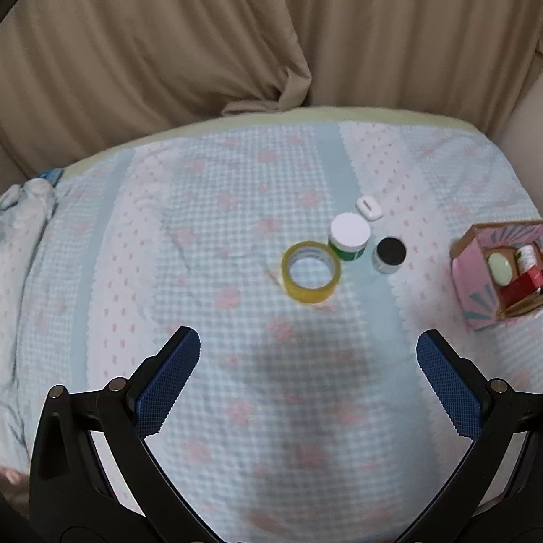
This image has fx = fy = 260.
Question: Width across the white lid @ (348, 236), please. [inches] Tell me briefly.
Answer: The white lid @ (348, 236) has a width of 2.9 inches.

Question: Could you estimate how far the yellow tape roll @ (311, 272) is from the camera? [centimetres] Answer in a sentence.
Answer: Looking through the camera, the yellow tape roll @ (311, 272) is about 47.2 centimetres away.

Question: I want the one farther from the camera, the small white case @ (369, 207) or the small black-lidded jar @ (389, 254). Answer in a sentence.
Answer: Measured from the camera, the farther of the small white case @ (369, 207) and the small black-lidded jar @ (389, 254) is the small white case.

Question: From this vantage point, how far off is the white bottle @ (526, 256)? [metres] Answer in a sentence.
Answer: The range from the camera to the white bottle @ (526, 256) is 0.440 metres.

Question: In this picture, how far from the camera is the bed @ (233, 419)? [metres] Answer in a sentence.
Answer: In this image, the depth of the bed @ (233, 419) is roughly 0.338 metres.

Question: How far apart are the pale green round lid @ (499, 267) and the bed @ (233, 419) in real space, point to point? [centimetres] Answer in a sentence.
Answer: In the real scene, the pale green round lid @ (499, 267) and the bed @ (233, 419) are separated by 56.3 centimetres, point to point.

